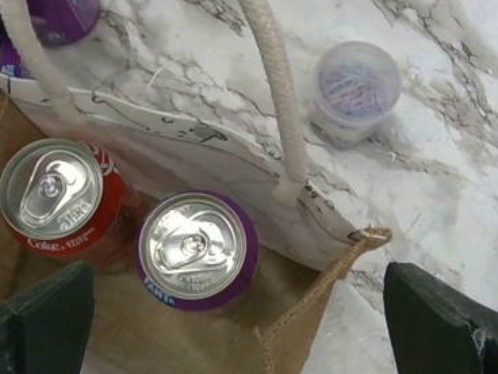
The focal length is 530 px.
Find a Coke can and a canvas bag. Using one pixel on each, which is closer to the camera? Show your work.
Coke can: pixel (66, 203), depth ≈ 27.0 cm
Canvas bag: pixel (223, 373), depth ≈ 36.3 cm
Depths: 27.0 < 36.3
Closer to the camera: Coke can
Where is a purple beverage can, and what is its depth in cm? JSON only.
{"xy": [64, 4], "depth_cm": 36.7}
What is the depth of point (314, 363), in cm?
36.6
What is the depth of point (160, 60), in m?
0.416
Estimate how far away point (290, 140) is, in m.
0.215
